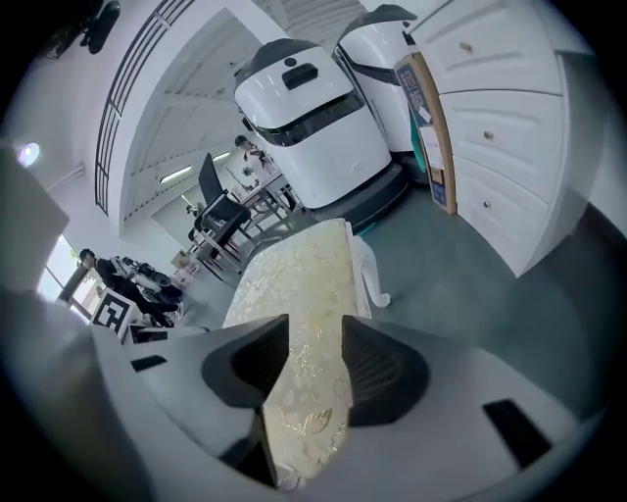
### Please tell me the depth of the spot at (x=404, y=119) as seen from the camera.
Somewhere near 0.562 metres.

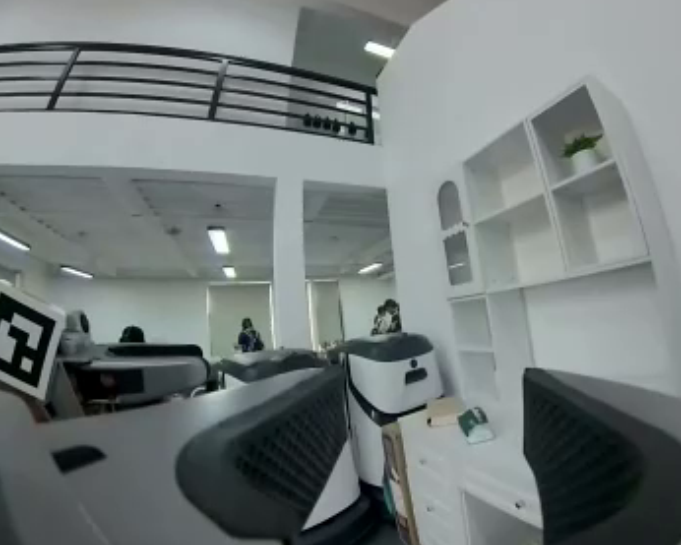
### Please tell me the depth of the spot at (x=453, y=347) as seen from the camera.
Somewhere near 1.811 metres.

